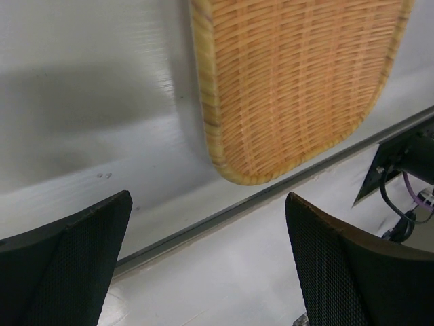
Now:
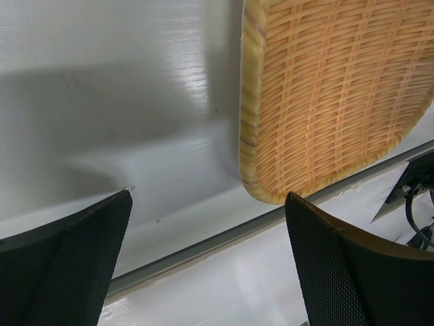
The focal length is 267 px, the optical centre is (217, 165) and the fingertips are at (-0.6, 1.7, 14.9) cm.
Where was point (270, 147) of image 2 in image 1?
[236, 129]
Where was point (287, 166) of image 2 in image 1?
[256, 148]
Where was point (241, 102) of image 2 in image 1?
[200, 85]
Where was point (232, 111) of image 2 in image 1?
[194, 95]
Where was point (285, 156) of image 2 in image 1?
[252, 138]
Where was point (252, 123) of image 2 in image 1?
[213, 104]
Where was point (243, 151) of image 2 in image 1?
[208, 132]
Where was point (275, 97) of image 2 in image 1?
[233, 81]
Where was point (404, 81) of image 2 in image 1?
[357, 64]
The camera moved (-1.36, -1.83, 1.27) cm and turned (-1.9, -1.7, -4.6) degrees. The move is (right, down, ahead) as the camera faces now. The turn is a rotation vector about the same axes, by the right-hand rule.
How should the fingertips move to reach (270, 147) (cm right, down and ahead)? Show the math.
Same point in image 1: (236, 129)
Lens distortion: small
With the camera's turn undone = (236, 129) rotated by (1.9, 1.7, 4.6) degrees = (247, 122)
Parallax in y = 122 - 147 = -25 px
Pixels from centre = 122 - 165 = -43 px
Depth = (focal length * move down - pixels from centre * move ahead) / parallax = (267 * (-1.83) - (-43) * 1.27) / (-25) = (-488.61 - (-54.61)) / (-25) = -434 / (-25) = 17.4 cm
Right of the camera = (x - centre x) * depth / focal length = (270 - 217) * 17.4 / 267 = 3.5 cm
Down from the camera = (y - centre y) * depth / focal length = (147 - 165) * 17.4 / 267 = -1.2 cm
Offset = (right, down, depth) - fingertips = (3.5, -1.2, 17.4) - (-0.6, 1.7, 14.9) = (4.1, -2.9, 2.5) cm
Between the fingers? no
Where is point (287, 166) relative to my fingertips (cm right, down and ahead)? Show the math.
Same point in image 1: (256, 148)
Lens distortion: small
With the camera's turn undone = (256, 148) rotated by (1.9, 1.7, 4.6) degrees = (266, 143)
Parallax in y = 143 - 166 = -23 px
Pixels from centre = 143 - 165 = -22 px
Depth = (focal length * move down - pixels from centre * move ahead) / parallax = (267 * (-1.83) - (-22) * 1.27) / (-23) = (-488.61 - (-27.94)) / (-23) = -460.67 / (-23) = 20.0 cm
Right of the camera = (x - centre x) * depth / focal length = (287 - 217) * 20.0 / 267 = 5.2 cm
Down from the camera = (y - centre y) * depth / focal length = (166 - 165) * 20.0 / 267 = 0.1 cm
Offset = (right, down, depth) - fingertips = (5.2, 0.1, 20.0) - (-0.6, 1.7, 14.9) = (5.8, -1.6, 5.1) cm
Between the fingers? no
